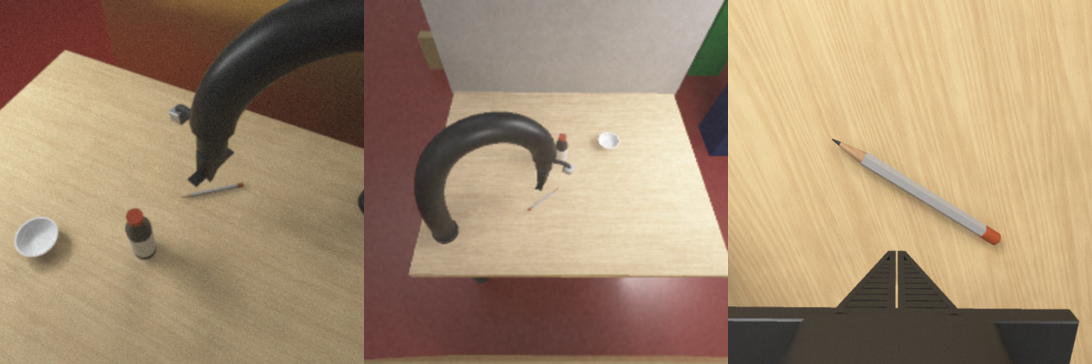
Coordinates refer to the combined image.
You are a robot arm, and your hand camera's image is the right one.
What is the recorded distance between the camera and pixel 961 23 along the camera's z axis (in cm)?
18.3

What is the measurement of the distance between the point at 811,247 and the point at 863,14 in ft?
0.569

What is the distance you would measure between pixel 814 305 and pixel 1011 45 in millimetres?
253

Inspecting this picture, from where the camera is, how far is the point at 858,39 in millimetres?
181

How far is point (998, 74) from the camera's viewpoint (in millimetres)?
193

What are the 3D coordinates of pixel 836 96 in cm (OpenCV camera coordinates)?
(-5.0, -5.9, 19.0)

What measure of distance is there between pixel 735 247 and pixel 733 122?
0.100 metres

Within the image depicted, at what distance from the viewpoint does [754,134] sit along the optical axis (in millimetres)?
194

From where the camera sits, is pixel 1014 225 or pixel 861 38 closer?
pixel 861 38

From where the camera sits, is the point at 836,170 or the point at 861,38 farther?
the point at 836,170

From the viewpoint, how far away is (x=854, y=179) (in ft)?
0.684

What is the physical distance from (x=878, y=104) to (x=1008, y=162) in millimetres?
104

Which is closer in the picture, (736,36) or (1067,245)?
(736,36)

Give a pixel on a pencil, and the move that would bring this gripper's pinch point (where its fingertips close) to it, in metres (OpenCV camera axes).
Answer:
(921, 193), offset (0.015, -0.028, 0.063)

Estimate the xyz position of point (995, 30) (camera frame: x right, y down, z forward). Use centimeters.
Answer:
(5.5, -9.8, 18.5)

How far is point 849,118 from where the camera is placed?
0.195 meters

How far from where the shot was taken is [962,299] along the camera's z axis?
24.7 cm

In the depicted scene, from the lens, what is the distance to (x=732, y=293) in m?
0.231
